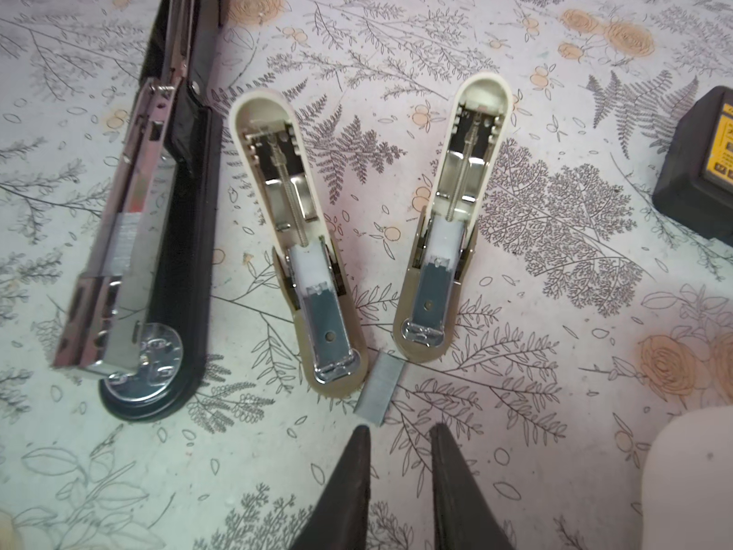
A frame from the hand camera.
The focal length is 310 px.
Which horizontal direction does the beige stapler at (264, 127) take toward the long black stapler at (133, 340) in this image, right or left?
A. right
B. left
B
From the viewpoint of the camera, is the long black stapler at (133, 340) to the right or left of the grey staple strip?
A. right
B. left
B
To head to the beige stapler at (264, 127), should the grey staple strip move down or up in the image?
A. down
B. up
B
